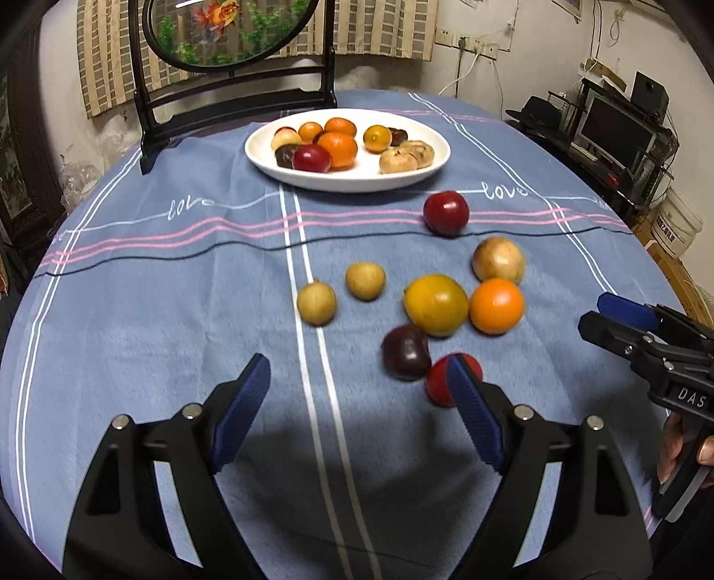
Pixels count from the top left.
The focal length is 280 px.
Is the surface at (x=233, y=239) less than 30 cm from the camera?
yes

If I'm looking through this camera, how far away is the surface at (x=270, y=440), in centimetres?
12.5 cm

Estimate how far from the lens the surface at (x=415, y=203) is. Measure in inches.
10.5 in

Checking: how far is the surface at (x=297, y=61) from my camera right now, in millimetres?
787 mm

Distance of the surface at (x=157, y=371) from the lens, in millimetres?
139 mm

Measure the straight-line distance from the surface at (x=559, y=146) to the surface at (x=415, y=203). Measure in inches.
41.6 in

